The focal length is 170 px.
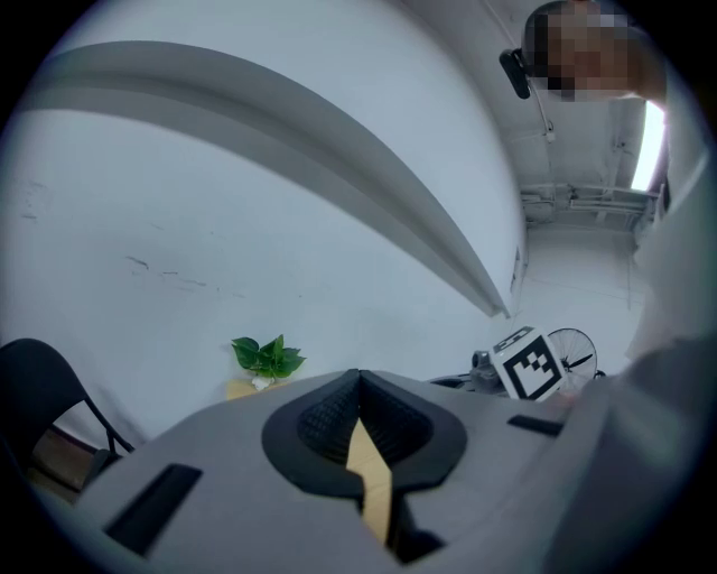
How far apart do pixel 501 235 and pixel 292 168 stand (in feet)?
4.87

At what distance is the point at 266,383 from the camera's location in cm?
42.1

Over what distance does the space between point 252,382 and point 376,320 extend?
1.633 ft

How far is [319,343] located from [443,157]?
84.3 cm

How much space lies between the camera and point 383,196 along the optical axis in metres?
0.60

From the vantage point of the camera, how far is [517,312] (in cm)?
206.9

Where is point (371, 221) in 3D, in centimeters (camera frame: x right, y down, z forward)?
(4.2, -23.7, 59.1)

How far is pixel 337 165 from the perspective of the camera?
0.48 m

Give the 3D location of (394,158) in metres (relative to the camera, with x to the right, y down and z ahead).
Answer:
(0.101, -0.368, 0.413)

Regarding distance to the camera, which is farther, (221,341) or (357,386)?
(221,341)

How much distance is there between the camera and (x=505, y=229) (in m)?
1.17

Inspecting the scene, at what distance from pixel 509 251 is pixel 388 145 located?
1684 mm

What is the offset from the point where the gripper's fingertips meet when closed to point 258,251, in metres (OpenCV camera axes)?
(-0.283, -0.148, 0.303)

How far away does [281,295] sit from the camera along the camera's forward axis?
0.47m

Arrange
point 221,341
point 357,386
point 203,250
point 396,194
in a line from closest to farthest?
point 357,386, point 203,250, point 221,341, point 396,194

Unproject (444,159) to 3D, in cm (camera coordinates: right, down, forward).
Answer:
(33.1, -49.8, 53.0)

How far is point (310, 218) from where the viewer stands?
0.47 metres

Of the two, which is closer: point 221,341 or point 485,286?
point 221,341

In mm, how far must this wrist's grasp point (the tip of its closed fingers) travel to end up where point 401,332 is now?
729

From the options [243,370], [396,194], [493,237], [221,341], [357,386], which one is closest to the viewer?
[357,386]

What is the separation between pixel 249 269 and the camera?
40.8 centimetres

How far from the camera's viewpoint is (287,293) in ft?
1.56

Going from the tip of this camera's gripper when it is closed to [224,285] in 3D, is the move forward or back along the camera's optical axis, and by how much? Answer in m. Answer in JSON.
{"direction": "forward", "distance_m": 0.268}

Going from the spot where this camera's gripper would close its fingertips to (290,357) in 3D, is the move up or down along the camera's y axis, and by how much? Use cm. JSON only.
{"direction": "down", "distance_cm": 16.7}

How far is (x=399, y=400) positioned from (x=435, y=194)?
0.63 m

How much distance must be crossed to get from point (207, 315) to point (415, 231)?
82.3cm

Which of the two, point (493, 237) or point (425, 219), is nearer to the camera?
point (425, 219)
